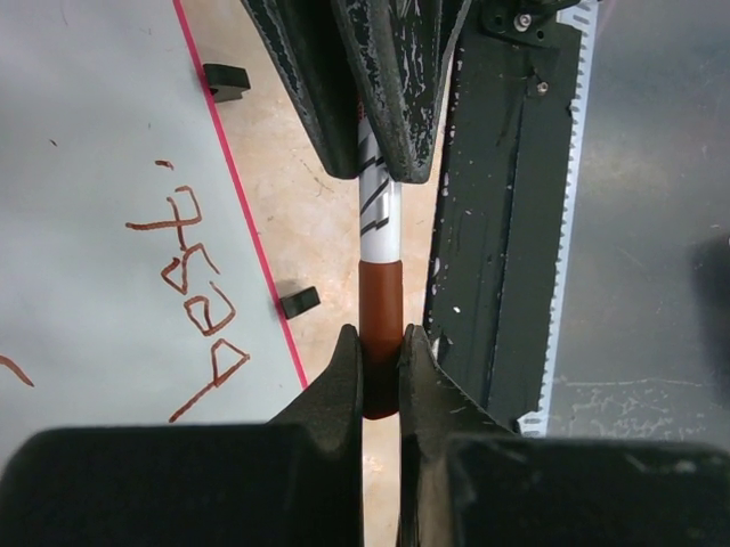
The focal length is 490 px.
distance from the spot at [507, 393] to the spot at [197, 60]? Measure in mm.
Roughly 338 mm in a straight line.

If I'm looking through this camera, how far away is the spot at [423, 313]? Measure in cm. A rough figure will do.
Somewhere near 39 cm.

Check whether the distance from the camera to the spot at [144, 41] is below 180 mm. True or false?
false

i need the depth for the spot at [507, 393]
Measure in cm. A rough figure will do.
41 cm.

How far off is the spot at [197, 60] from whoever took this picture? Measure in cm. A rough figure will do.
Its depth is about 30 cm.

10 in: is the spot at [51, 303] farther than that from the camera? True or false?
false

